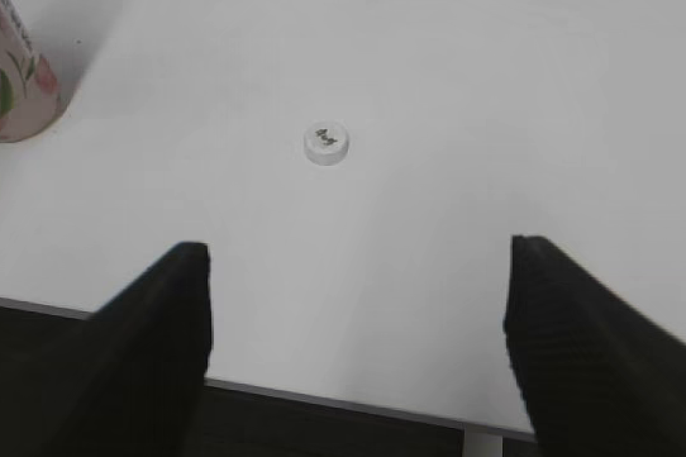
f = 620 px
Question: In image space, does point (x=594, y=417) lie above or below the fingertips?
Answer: below

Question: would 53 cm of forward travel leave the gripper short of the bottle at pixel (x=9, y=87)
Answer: no

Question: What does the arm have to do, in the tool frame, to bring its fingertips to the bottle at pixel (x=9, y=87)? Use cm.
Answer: left 21.0 cm; down 4.7 cm; forward 27.1 cm

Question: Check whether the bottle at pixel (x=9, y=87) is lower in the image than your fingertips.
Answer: no

